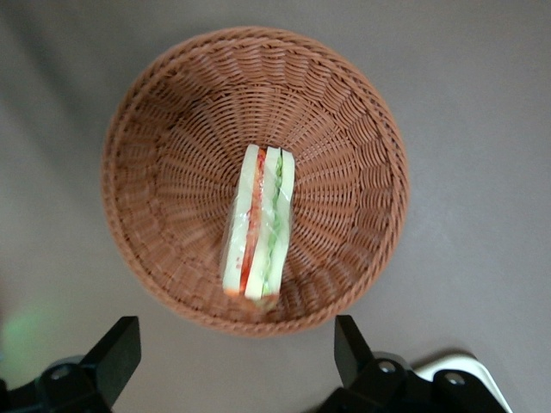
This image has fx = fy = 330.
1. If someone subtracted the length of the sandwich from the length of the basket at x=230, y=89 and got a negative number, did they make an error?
Yes.
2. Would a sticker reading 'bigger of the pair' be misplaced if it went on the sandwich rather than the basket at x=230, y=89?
Yes.
